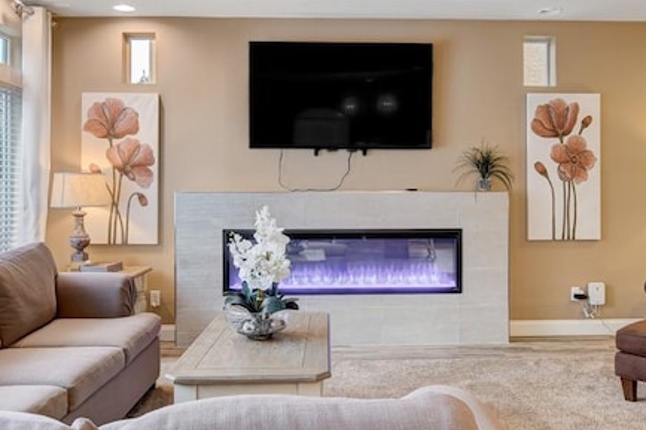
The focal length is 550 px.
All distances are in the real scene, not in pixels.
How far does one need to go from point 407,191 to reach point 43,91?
289cm

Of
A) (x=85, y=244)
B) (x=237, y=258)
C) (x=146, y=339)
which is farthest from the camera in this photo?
(x=85, y=244)

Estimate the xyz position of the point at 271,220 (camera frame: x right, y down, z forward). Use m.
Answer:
(-0.24, 0.03, 2.58)

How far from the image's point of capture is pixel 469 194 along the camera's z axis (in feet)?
14.2

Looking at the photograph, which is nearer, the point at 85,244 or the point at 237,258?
the point at 237,258

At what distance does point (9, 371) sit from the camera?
92.7 inches

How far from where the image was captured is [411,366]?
3.86 meters

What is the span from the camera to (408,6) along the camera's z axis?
13.4 ft

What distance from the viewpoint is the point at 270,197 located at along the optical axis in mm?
4299

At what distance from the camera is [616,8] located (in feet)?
13.3

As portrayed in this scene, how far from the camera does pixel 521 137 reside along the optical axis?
448cm

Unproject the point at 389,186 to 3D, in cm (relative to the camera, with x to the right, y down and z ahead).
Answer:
(55, -24, 449)

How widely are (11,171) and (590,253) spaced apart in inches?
181

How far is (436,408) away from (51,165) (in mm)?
4259

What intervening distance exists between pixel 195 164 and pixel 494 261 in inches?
100.0

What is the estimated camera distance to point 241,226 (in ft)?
14.2

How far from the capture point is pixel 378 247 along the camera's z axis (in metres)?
4.41

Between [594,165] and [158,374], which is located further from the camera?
[594,165]

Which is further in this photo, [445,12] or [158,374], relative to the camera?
[445,12]

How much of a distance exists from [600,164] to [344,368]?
270 cm

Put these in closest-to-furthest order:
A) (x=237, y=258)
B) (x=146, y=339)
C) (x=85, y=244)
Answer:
(x=237, y=258), (x=146, y=339), (x=85, y=244)

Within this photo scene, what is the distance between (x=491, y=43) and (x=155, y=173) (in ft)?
9.72

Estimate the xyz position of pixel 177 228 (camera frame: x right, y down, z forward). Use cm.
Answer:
(-112, 10, 431)
